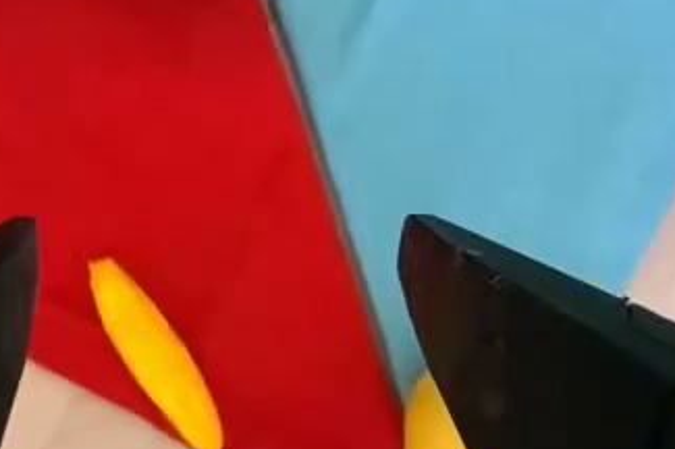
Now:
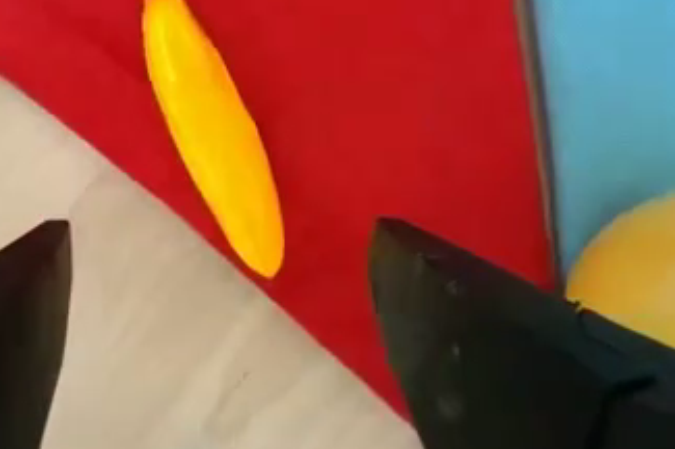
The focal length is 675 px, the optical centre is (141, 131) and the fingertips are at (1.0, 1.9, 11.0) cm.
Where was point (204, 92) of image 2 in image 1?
[145, 328]
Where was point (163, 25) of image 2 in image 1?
[106, 284]
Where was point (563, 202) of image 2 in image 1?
[395, 372]
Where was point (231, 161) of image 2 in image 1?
[174, 376]
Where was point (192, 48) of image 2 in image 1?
[131, 298]
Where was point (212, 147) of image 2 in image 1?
[158, 367]
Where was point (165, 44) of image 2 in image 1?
[110, 297]
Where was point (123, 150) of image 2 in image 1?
[90, 377]
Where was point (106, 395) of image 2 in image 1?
out of view
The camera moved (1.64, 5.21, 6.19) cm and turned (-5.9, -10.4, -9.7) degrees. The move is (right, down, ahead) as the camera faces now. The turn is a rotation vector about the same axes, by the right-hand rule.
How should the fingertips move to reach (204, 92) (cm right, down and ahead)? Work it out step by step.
In image 1: (145, 328)
Lens distortion: small
With the camera's turn undone = (145, 328) rotated by (5.9, 10.4, 9.7) degrees = (240, 265)
Disparity in y = 265 - 92 = 173 px
Pixels from centre = 265 - 131 = 134 px
Depth = (focal length * move down - pixels from centre * move ahead) / disparity = (675 * 5.21 - 134 * 6.19) / 173 = (3516.75 - 829.46) / 173 = 2687.29 / 173 = 15.5 cm
Right of the camera = (x - centre x) * depth / focal length = (204 - 141) * 15.5 / 675 = 1.4 cm
Down from the camera = (y - centre y) * depth / focal length = (92 - 131) * 15.5 / 675 = -0.9 cm
From the fingertips = (right, down, depth) - fingertips = (1.4, -0.9, 15.5) - (1.0, 1.9, 11.0) = (0.4, -2.8, 4.5) cm
Between the fingers? no
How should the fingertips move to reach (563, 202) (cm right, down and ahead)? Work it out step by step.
In image 1: (395, 372)
Lens distortion: small
With the camera's turn undone = (395, 372) rotated by (5.9, 10.4, 9.7) degrees = (492, 364)
Disparity in y = 364 - 202 = 162 px
Pixels from centre = 364 - 131 = 233 px
Depth = (focal length * move down - pixels from centre * move ahead) / disparity = (675 * 5.21 - 233 * 6.19) / 162 = (3516.75 - 1442.27) / 162 = 2074.48 / 162 = 12.8 cm
Right of the camera = (x - centre x) * depth / focal length = (563 - 141) * 12.8 / 675 = 8.0 cm
Down from the camera = (y - centre y) * depth / focal length = (202 - 131) * 12.8 / 675 = 1.3 cm
From the fingertips = (right, down, depth) - fingertips = (8.0, 1.3, 12.8) - (1.0, 1.9, 11.0) = (7.0, -0.6, 1.8) cm
Between the fingers? no
